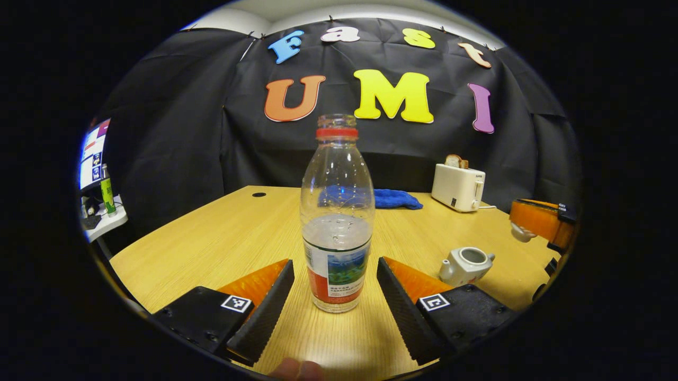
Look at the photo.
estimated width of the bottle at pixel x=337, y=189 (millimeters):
50
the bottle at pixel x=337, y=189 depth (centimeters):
10.3
